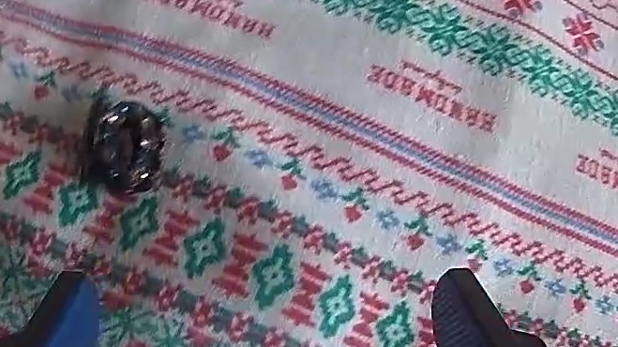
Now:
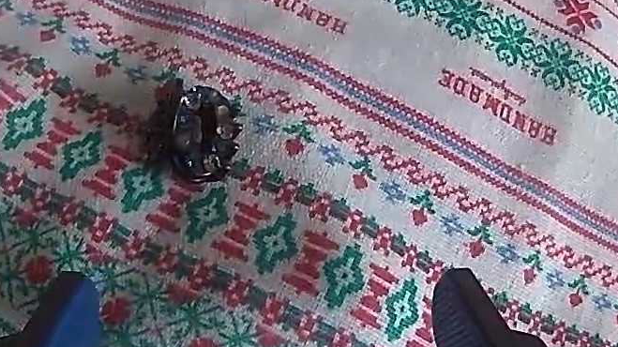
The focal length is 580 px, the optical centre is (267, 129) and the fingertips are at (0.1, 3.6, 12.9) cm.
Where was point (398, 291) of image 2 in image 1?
[331, 288]
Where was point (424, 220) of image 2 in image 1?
[358, 217]
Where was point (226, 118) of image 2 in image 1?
[152, 130]
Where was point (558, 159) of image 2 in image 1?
[499, 146]
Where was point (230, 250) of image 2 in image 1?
[160, 257]
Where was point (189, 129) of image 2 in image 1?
[114, 144]
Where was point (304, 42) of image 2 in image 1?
[229, 50]
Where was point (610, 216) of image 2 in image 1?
[558, 199]
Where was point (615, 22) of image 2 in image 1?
[558, 1]
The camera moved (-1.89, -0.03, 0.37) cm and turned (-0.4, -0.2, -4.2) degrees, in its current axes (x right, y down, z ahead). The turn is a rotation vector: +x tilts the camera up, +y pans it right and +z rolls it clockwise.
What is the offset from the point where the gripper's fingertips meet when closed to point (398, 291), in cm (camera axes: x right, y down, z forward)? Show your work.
In image 1: (331, 288)
Lens distortion: small
With the camera's turn undone = (331, 288) rotated by (0.4, 0.2, 4.2) degrees = (321, 288)
Parallax in x = 321 − 398 = -77 px
Pixels from centre = 321 − 267 = 54 px
Depth = (focal length × move right − pixels from centre × move ahead) / parallax = (580 × (-1.89) − 54 × 0.37) / (-77) = (-1096.2 − 19.98) / (-77) = -1116.18 / (-77) = 14.5 cm
Right of the camera ≈ 3.4 cm
Down from the camera ≈ 4.2 cm
From the fingertips = (right, down, depth) − fingertips = (3.4, 4.2, 14.5) − (0.1, 3.6, 12.9) = (3.3, 0.6, 1.6) cm
Would closing now pinch that exact spot? maybe
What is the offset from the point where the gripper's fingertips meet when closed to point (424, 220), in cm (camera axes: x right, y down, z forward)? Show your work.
In image 1: (358, 217)
Lens distortion: small
With the camera's turn undone = (358, 217) rotated by (0.4, 0.2, 4.2) degrees = (353, 219)
Parallax in x = 353 − 424 = -71 px
Pixels from centre = 353 − 267 = 86 px
Depth = (focal length × move right − pixels from centre × move ahead) / parallax = (580 × (-1.89) − 86 × 0.37) / (-71) = (-1096.2 − 31.82) / (-71) = -1128.02 / (-71) = 15.9 cm
Right of the camera ≈ 4.5 cm
Down from the camera ≈ 2.6 cm
From the fingertips = (right, down, depth) − fingertips = (4.5, 2.6, 15.9) − (0.1, 3.6, 12.9) = (4.4, -1.0, 3.0) cm
Would closing now pinch that exact spot? no
